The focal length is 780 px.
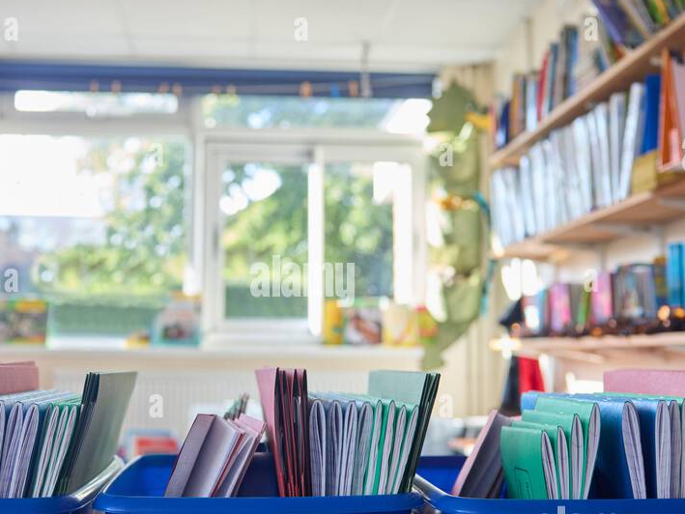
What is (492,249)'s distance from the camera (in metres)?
4.33

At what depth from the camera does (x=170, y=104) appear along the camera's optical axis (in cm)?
482

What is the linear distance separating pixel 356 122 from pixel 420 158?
0.46m

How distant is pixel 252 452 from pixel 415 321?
3.91 m

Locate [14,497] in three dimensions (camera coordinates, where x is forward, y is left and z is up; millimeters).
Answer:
(692, 306, -224)

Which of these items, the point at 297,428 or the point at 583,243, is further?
the point at 583,243

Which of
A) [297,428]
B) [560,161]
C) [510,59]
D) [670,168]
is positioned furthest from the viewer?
[510,59]

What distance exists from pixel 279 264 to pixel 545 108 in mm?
1962

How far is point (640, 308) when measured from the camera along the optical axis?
267 cm

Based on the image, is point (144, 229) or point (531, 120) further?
point (144, 229)

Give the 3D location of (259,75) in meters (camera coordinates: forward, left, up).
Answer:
(4.75, 0.50, 1.08)

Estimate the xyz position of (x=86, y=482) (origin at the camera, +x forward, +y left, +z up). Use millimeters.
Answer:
(825, 283, -249)

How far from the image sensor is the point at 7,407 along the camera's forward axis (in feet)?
2.29

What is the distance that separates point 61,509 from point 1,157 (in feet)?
14.5

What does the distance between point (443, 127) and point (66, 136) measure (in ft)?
7.49

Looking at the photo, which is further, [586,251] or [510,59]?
[510,59]

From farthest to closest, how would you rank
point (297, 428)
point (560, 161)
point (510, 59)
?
point (510, 59)
point (560, 161)
point (297, 428)

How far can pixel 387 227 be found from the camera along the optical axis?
4.88m

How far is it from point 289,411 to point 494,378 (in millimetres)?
3924

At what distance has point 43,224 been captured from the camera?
15.2ft

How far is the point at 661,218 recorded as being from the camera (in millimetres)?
2854

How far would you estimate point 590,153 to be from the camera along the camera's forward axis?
113 inches

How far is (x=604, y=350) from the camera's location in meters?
3.26
